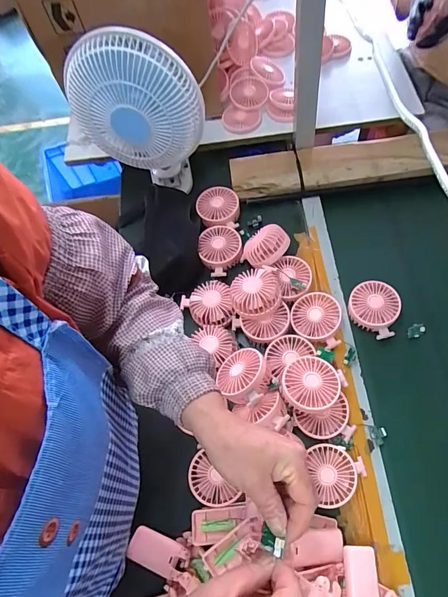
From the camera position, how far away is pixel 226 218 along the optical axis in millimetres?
786

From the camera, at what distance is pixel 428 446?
667 mm

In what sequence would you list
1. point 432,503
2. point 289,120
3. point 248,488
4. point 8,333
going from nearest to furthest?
point 8,333 < point 248,488 < point 432,503 < point 289,120

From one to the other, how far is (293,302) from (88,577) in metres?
0.493

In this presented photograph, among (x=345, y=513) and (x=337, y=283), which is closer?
(x=345, y=513)

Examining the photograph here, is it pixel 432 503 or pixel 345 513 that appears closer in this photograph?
pixel 345 513

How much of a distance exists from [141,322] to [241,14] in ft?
2.780

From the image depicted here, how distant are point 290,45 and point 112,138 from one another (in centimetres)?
67.5

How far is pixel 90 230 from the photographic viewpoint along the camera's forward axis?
34.6 cm

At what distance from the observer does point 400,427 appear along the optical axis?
2.272 ft

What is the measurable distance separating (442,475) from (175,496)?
0.516m

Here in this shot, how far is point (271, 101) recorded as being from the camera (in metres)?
0.908

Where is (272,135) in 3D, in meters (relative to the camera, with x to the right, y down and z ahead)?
(0.118, -0.377, 0.889)

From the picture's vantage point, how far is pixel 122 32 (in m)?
0.578

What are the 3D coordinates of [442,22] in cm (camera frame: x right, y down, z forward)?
(52.6, -65.7, 88.7)

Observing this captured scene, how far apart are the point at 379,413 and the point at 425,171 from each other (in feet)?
1.733

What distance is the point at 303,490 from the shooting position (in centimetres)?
28.6

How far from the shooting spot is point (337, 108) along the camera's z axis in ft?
3.091

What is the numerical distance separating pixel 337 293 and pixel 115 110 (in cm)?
48.9

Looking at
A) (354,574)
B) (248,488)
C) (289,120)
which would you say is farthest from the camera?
(289,120)

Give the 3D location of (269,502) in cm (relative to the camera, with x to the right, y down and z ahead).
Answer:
(3.8, 16.6, 28.8)

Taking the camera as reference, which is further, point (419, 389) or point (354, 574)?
point (419, 389)

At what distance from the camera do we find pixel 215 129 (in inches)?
35.70
